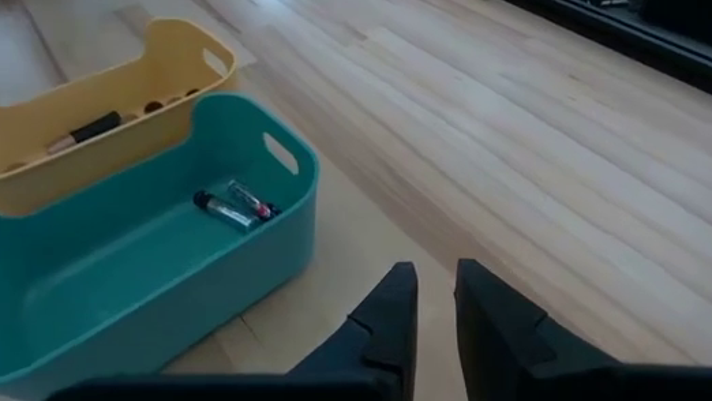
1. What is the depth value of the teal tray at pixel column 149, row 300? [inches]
6.5in
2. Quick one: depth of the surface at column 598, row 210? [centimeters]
25.9cm
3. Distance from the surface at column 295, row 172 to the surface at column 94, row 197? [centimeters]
10.3cm
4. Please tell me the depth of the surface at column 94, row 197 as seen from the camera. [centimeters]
23.9cm
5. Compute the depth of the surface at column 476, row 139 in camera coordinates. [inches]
12.0in
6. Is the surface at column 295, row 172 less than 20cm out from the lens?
No
